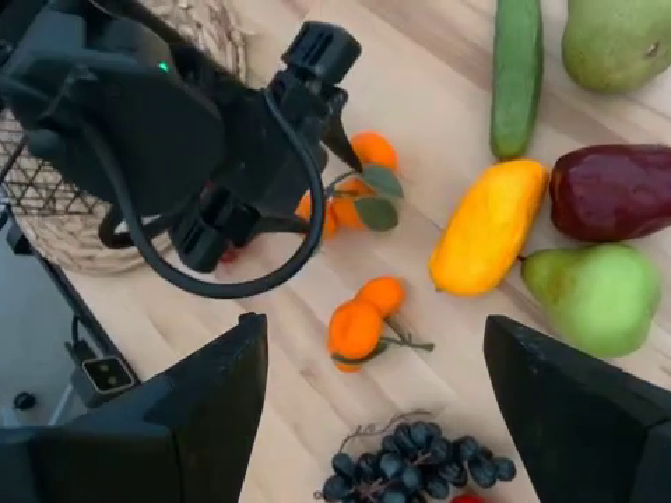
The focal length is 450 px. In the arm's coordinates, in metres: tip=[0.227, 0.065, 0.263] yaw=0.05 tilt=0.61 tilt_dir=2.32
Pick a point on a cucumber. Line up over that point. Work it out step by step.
Cucumber: pixel (516, 70)
Where the gripper would land: (495, 308)
Error right in the image ≈ 0.024 m
Error up in the image ≈ 0.180 m
Image right, in the arm's axes = (cos(yaw), sin(yaw)) = (cos(0.05), sin(0.05)) = (0.999, 0.050)
Image up, in the arm's axes = (-sin(yaw), cos(yaw)) = (-0.050, 0.999)
Move = error right · image right + error up · image up = 0.024 · (0.999, 0.050) + 0.180 · (-0.050, 0.999) = (0.015, 0.181) m
New position = tip + move = (0.227, 0.065) + (0.015, 0.181) = (0.242, 0.246) m
Distance to move = √(0.015² + 0.181²) = 0.182 m
Lined up already (within 0.02 m)? 0.182 ≥ 0.02, so no
